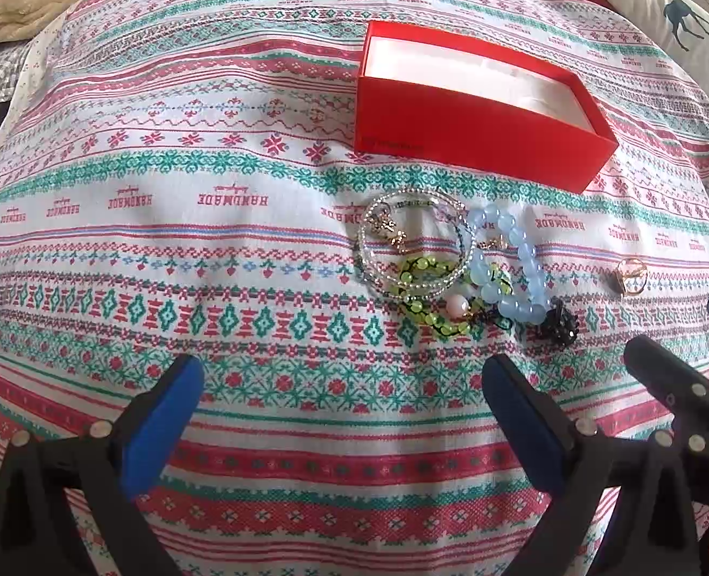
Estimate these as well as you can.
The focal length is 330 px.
how much further is the spot at (531, 78) than the spot at (71, 155) from the cam
Use centimeters. 3.2
how much further is the spot at (239, 155) than the spot at (192, 322) from the cam
Use centimeters. 2.6
how much further is the spot at (106, 116) than the spot at (257, 369) from the cam
Use centimeters. 3.5
From the camera, how far is the spot at (216, 353) (centimeters)? 14.3
Please give distance of the spot at (71, 155) from the spot at (106, 116). Use centimeters. 4.1
How much distance lies between the spot at (192, 322) and the spot at (257, 369), point to point (centimeters)? 4.4
